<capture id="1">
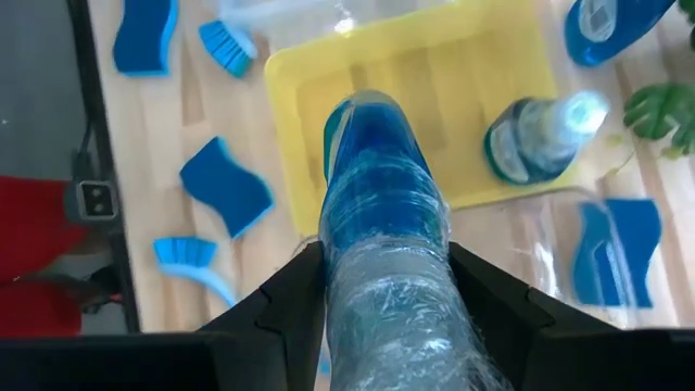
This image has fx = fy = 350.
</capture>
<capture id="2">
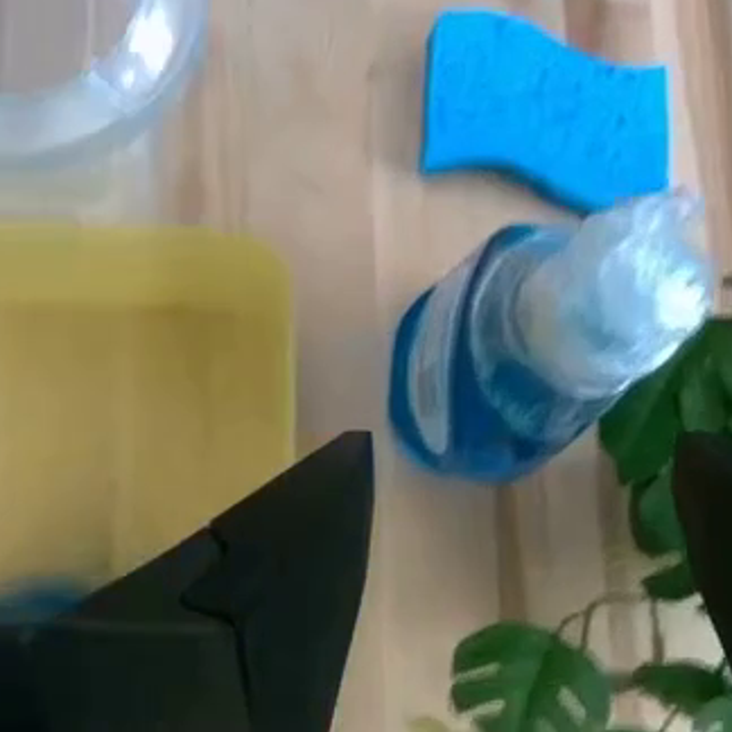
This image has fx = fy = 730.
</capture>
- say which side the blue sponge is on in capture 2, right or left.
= right
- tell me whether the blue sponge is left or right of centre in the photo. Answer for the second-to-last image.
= left
